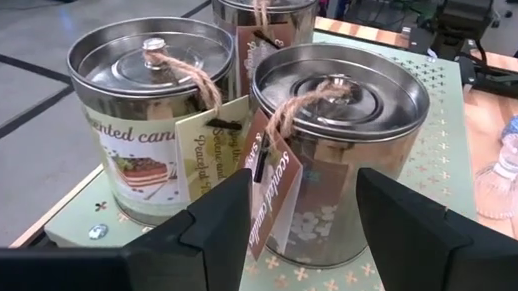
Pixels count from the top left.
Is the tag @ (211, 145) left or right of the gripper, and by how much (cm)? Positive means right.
-3.8
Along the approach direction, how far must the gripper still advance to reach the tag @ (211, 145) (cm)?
2.9
